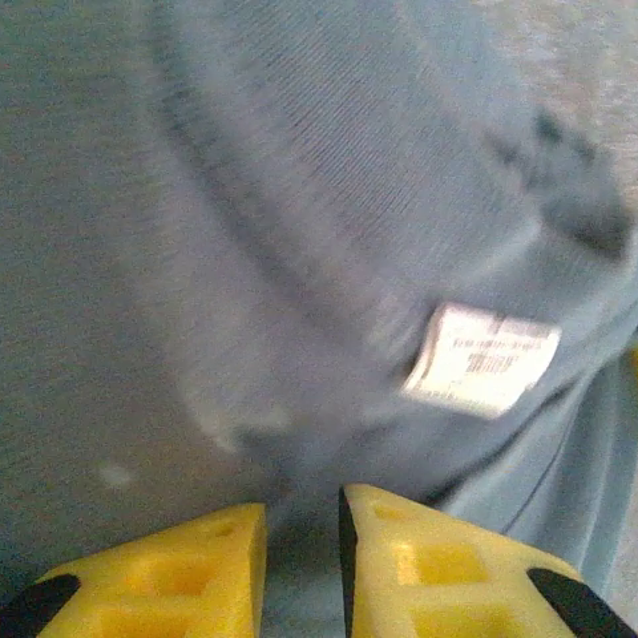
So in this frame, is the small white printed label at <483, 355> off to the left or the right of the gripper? Right
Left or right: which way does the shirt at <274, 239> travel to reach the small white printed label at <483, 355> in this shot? Right
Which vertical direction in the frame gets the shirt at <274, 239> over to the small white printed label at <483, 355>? Down
